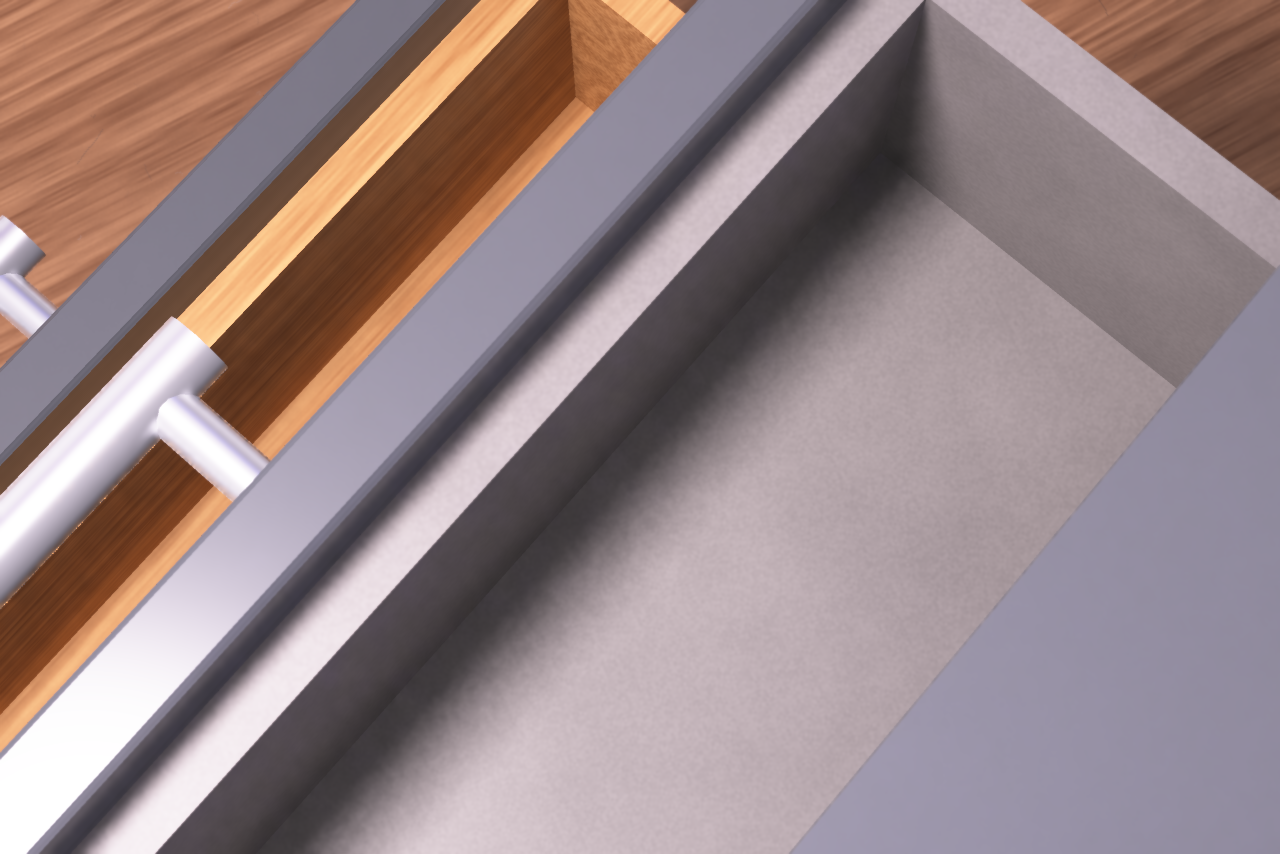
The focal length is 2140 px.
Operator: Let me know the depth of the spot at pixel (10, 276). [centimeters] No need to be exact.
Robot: 40 cm.
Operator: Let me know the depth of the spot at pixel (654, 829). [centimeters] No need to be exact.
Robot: 33 cm.
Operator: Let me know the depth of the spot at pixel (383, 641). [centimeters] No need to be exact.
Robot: 29 cm.
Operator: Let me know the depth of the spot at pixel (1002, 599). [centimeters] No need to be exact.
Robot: 25 cm.
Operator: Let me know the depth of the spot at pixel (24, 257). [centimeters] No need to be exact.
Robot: 40 cm.
